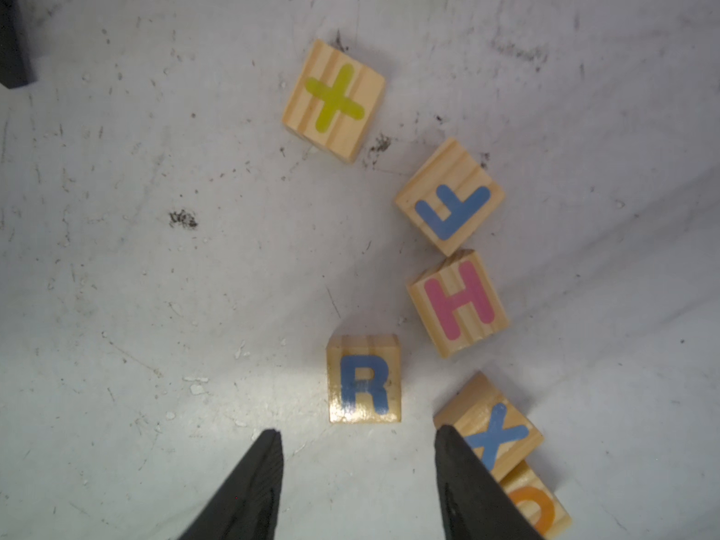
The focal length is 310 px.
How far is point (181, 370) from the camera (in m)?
0.143
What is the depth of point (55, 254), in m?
0.139
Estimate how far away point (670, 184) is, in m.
0.124
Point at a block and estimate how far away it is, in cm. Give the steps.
Pixel: (340, 88)
Opposite edges: (295, 84), (371, 118)
Apparent size = √((371 − 295)² + (118 − 84)²) = 83 px
Real size ≈ 3.0 cm
Distance from the camera = focal length × real size / apparent size = 310 × 3.0 / 83 = 11.2 cm
